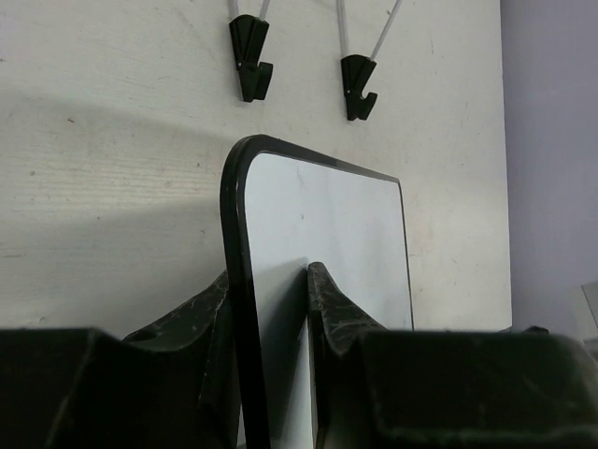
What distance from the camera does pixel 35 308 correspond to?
0.23 m

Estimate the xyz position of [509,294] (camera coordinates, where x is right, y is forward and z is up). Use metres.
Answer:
(0.434, 0.725, -0.132)

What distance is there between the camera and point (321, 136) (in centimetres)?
39.7

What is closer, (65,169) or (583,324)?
(583,324)

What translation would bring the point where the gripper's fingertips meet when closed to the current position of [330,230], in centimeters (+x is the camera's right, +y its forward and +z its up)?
(2.4, 2.9, 1.5)

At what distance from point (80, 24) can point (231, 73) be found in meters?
0.12

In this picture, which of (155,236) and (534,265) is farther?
(534,265)

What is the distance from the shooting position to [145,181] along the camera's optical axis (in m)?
0.28

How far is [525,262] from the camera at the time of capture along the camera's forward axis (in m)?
0.74

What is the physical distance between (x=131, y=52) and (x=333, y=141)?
0.22 metres

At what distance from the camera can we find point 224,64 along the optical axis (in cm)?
32.2

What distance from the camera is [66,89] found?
0.24m

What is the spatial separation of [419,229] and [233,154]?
449 mm

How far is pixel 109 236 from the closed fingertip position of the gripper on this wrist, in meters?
0.17

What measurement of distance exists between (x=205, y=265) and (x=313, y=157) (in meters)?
0.17

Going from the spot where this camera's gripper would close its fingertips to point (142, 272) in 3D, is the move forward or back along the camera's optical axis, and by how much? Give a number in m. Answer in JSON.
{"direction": "forward", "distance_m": 0.125}

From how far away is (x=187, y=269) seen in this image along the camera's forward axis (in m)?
0.30

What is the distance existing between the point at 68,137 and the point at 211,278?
14.7 cm

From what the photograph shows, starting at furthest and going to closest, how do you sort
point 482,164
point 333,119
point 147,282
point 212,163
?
point 482,164 → point 333,119 → point 212,163 → point 147,282

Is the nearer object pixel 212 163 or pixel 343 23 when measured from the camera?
pixel 212 163

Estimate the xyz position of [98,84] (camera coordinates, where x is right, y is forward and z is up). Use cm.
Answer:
(-13.7, 25.6, 10.1)

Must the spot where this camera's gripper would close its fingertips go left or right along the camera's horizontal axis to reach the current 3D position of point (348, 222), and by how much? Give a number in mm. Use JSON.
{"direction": "right", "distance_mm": 37}

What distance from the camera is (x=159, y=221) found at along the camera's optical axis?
0.28m

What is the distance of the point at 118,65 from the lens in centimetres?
26.5

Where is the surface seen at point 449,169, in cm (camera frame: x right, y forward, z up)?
(25.0, 57.8, 9.2)

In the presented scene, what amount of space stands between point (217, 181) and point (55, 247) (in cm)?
13.0

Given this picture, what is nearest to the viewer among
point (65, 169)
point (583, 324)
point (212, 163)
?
point (583, 324)
